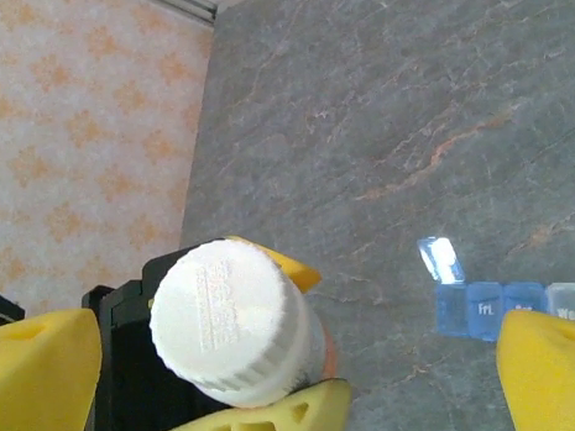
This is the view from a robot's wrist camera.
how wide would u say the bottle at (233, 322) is 4.0 centimeters.
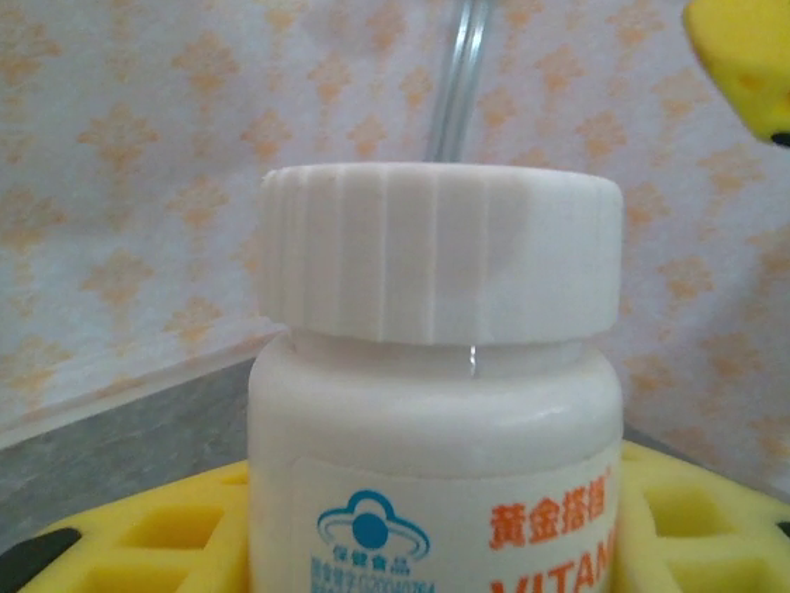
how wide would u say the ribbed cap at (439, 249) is 1.7 centimeters.
